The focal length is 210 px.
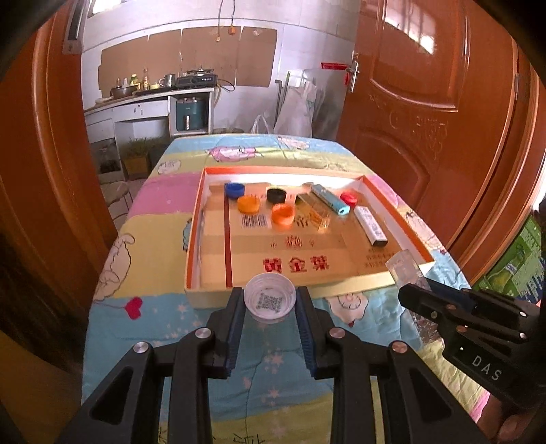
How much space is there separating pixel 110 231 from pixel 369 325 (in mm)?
334

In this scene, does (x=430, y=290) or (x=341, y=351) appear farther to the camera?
(x=430, y=290)

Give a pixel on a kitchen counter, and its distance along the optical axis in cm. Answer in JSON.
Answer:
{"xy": [150, 97], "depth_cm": 109.4}

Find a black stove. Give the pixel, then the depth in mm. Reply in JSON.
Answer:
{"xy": [197, 79], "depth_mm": 1121}

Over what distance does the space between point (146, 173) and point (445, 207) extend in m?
2.020

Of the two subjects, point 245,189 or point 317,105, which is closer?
point 245,189

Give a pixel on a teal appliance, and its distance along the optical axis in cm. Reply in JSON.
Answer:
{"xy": [189, 114], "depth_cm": 139.0}

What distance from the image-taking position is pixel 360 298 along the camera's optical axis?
20.7 centimetres

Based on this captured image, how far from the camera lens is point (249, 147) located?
0.498 m

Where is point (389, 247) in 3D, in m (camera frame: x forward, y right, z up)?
(0.275, 0.175, -0.013)

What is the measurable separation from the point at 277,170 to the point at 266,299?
27.2 centimetres

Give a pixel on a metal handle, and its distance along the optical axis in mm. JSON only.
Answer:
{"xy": [355, 73], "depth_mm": 742}

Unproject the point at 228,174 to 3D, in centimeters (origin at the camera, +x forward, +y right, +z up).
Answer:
(33.1, -7.1, 10.7)

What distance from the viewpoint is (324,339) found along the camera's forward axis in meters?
0.075

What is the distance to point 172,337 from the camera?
155 mm

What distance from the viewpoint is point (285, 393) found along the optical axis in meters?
0.136

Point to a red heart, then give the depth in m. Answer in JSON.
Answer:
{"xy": [134, 306], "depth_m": 0.167}

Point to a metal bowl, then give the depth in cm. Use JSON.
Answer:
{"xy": [123, 91], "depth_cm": 103.9}

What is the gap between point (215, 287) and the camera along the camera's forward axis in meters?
0.200

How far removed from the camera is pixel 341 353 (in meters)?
0.065

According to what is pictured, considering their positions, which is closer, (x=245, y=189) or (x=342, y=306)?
(x=342, y=306)

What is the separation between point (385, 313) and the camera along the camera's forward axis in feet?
0.643

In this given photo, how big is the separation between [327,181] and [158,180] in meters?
0.315
